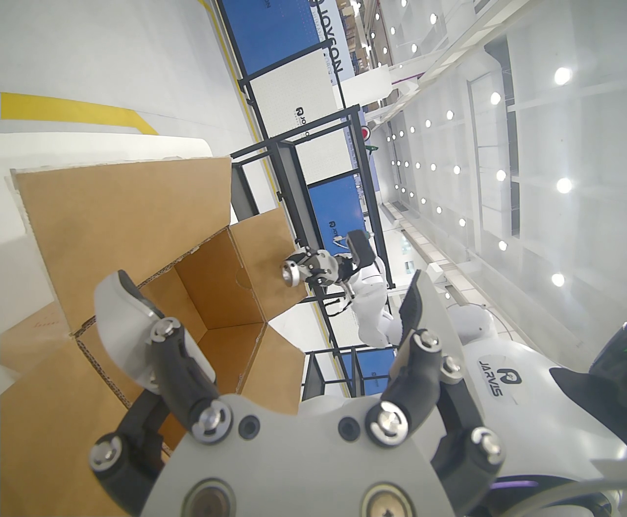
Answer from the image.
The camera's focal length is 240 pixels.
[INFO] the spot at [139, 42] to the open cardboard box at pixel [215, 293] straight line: 1.8 m.
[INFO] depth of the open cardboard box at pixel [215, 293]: 0.5 m.
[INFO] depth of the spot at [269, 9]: 2.3 m.
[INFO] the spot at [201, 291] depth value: 0.5 m.
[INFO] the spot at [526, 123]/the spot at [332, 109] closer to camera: The spot at [332, 109].
